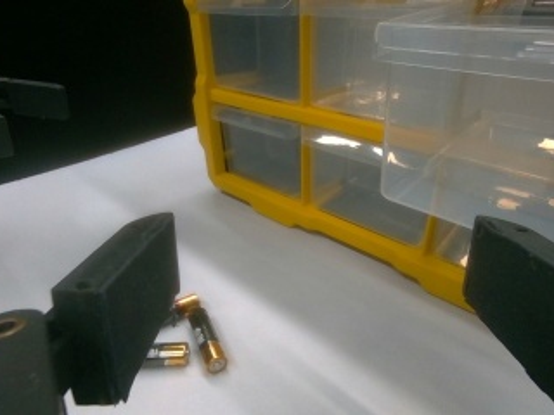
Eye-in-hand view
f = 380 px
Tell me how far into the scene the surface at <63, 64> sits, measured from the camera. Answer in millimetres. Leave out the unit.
499

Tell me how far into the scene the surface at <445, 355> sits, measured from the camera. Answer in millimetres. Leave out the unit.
238

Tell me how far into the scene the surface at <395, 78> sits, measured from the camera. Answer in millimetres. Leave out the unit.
150

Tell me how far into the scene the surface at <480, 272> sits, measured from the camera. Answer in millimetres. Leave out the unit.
92

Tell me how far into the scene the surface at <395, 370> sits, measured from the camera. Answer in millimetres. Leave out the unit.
230

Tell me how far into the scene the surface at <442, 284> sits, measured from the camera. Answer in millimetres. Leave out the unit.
273

